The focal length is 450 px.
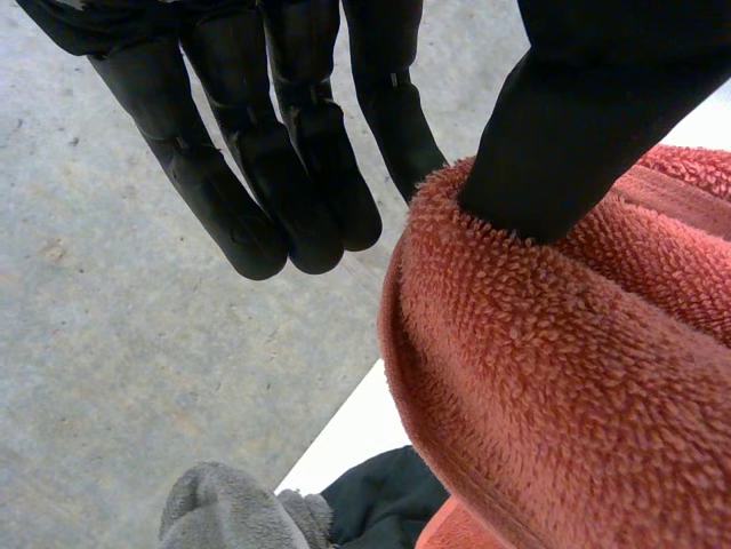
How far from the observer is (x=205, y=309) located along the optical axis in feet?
1.960

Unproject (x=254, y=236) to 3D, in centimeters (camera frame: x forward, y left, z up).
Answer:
(11.7, 2.9, 1.1)

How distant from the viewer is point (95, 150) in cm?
55.9

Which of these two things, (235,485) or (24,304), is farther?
(24,304)

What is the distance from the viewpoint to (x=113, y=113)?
567mm

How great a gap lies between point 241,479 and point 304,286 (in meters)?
0.316

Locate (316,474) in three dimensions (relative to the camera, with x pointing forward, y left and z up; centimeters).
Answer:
(54.6, 6.1, -23.9)

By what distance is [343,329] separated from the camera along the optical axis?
0.654 metres

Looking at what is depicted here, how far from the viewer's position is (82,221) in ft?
1.817

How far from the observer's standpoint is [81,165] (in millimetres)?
554

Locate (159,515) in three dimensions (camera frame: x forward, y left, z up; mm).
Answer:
(573, 267, -305)

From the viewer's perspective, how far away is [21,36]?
536 mm

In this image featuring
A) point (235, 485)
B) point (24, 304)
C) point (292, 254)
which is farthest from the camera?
point (24, 304)

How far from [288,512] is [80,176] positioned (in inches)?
18.61

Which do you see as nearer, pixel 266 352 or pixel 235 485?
pixel 235 485

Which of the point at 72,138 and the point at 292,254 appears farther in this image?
the point at 72,138

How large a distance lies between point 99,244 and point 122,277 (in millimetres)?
49

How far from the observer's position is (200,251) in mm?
596

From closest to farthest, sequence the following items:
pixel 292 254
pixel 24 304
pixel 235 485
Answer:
1. pixel 292 254
2. pixel 235 485
3. pixel 24 304

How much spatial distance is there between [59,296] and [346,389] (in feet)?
1.276

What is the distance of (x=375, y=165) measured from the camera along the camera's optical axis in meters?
0.733

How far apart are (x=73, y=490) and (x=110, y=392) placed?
12.3 cm

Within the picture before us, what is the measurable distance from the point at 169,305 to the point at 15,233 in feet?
0.633
